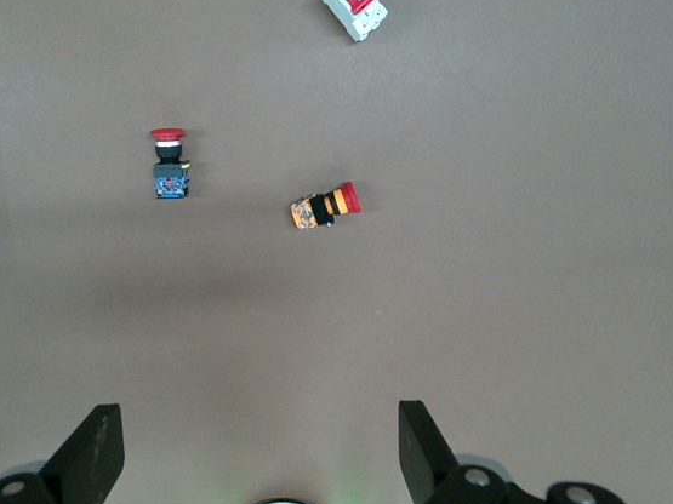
What's the left-right separation from the fingertips to the red-capped pushbutton at column 160, row 133? Left 5.2 inches.
How far is the red-capped pushbutton at column 160, row 133 beyond where the jaws currently end, along the gripper axis? Roughly 14.8 inches.
For alignment with the red-capped pushbutton at column 160, row 133, how much vertical motion in the tool frame does the gripper need? Up 5.3 inches.
